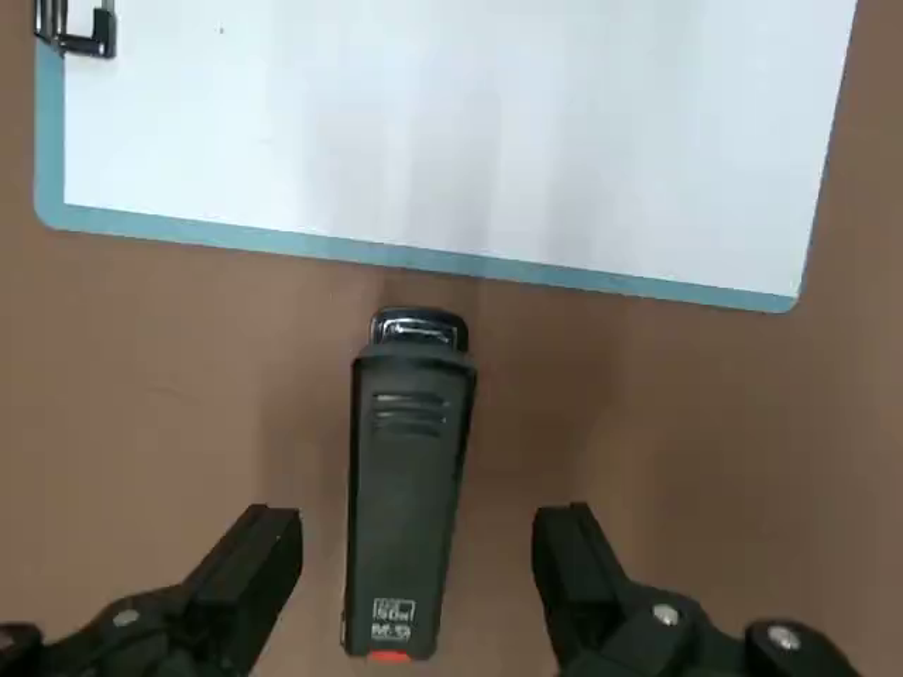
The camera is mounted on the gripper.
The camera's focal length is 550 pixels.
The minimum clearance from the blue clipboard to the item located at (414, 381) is 15 millimetres.
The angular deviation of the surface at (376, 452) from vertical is 76 deg.
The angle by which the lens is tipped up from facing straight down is 7 deg.
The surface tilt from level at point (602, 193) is 1 deg.
